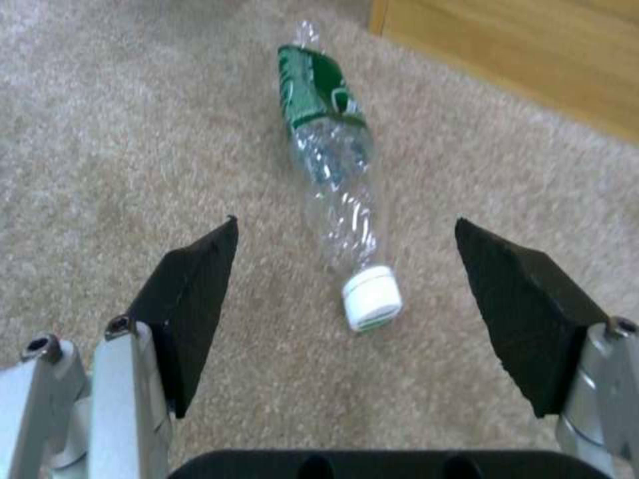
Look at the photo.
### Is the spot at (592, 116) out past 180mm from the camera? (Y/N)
Y.

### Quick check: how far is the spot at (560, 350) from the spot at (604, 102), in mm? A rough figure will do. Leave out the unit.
332

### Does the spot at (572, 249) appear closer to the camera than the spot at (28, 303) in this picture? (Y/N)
N.

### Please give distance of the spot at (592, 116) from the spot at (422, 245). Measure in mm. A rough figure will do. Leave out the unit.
229

